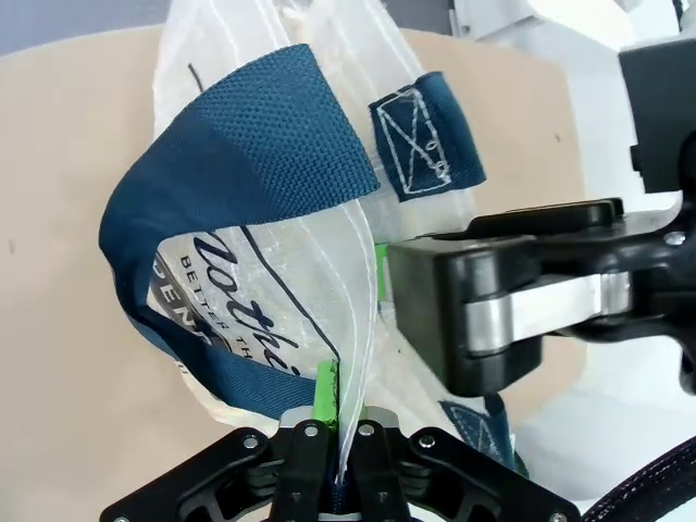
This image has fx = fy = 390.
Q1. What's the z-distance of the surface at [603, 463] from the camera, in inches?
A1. Approximately 27.2 inches.

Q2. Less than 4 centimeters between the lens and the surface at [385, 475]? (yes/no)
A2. No.

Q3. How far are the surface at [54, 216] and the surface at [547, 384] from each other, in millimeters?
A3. Approximately 805 millimeters.

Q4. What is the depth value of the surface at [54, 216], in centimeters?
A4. Approximately 31.1 centimeters.

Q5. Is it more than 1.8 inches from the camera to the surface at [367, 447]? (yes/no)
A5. Yes.

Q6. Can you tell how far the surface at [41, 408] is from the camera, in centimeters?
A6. Approximately 30.0 centimeters.

